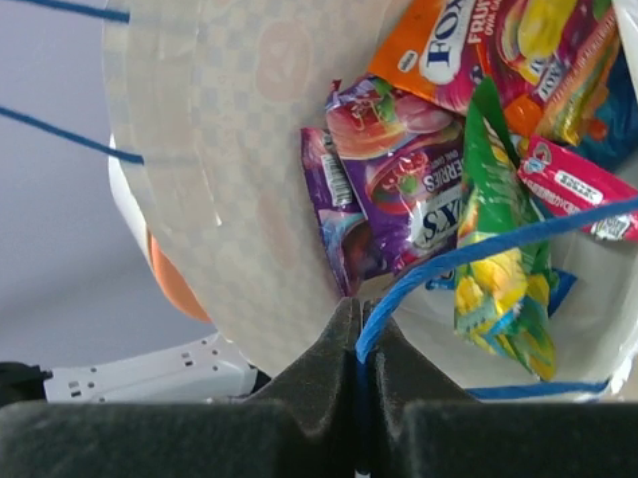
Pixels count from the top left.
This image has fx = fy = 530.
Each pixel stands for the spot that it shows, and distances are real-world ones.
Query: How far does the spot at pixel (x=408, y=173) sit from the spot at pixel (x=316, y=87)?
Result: 8.9 centimetres
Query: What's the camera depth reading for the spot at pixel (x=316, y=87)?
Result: 37.5 centimetres
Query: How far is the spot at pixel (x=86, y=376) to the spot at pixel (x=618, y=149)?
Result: 49.4 centimetres
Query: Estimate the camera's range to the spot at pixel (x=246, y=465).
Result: 3.2 centimetres
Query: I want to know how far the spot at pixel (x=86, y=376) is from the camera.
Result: 51.8 centimetres
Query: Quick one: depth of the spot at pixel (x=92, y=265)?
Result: 78.1 centimetres
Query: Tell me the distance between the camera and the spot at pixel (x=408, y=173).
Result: 36.8 centimetres
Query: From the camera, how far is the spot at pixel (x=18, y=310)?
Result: 75.8 centimetres
